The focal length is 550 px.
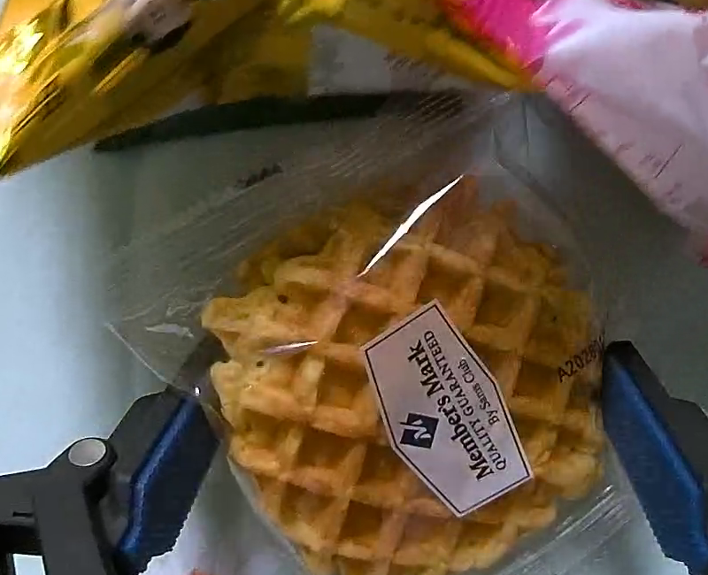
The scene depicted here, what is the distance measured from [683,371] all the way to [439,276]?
0.073m

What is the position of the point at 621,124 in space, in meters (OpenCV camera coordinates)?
(0.041, -0.024, 0.074)

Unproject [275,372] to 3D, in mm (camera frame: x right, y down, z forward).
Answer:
(-14, 15, 96)

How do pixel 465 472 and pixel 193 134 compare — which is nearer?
pixel 465 472

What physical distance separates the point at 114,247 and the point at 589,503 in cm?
12.3

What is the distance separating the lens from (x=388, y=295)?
0.096 m

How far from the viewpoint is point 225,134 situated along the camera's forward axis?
0.403 ft

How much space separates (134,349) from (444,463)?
0.236 ft

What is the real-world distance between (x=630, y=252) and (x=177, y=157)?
0.112 m

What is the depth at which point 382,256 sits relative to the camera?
0.099 metres

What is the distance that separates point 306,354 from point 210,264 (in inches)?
1.30

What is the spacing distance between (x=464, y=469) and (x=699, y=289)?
0.082m

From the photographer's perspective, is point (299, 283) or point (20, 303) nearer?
point (299, 283)

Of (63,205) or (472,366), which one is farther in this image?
(63,205)

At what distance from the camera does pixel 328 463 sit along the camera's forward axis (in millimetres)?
92

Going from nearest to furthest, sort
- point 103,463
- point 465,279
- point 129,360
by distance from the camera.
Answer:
point 103,463 → point 465,279 → point 129,360

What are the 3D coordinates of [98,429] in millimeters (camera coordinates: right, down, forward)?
(-60, 35, 115)

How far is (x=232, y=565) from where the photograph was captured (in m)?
0.109

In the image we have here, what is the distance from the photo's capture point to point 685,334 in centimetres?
11.8

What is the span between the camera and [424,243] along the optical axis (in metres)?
0.098

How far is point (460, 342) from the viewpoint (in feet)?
0.292

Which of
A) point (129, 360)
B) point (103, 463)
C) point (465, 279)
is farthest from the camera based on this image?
point (129, 360)

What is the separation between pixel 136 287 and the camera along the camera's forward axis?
0.388ft
